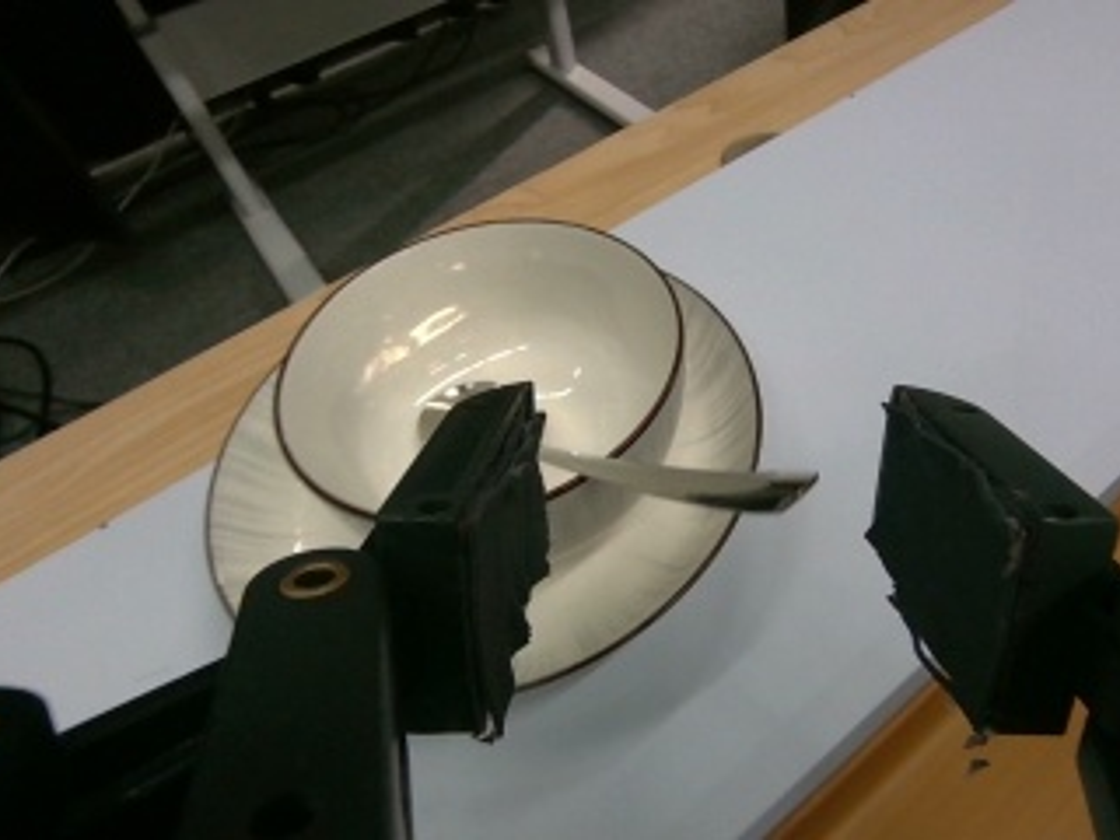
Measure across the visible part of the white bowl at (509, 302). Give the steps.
True size: about 11.3 cm
Opposite edges: (279, 402), (677, 308)
Apparent size = sqrt((677 - 279)^2 + (402 - 308)^2) = 409 px
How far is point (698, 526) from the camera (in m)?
0.23
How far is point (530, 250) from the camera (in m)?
0.24
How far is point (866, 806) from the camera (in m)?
0.19
